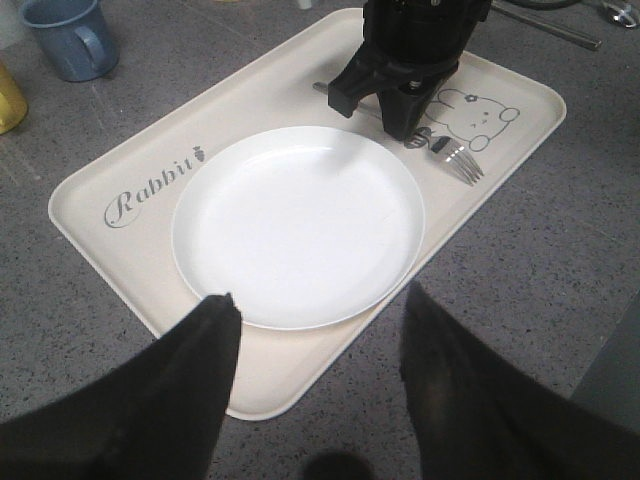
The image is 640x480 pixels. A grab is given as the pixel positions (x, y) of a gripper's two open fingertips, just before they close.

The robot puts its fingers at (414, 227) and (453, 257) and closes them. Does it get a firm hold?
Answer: No

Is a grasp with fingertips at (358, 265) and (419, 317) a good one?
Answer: Yes

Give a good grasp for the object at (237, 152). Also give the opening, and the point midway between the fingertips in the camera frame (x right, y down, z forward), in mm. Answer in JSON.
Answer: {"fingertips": [[369, 268], [417, 302]], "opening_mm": 40, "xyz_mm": [49, 45, 331]}

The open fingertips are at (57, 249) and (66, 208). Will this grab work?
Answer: No

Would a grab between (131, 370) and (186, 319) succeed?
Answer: No

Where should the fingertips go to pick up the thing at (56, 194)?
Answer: [[45, 244], [96, 232]]

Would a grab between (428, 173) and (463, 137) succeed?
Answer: Yes

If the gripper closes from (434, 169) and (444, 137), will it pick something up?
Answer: Yes

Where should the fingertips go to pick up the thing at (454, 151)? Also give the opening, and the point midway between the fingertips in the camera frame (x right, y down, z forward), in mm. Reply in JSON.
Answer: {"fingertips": [[407, 167], [483, 139]], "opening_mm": 73, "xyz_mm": [104, -54, 408]}

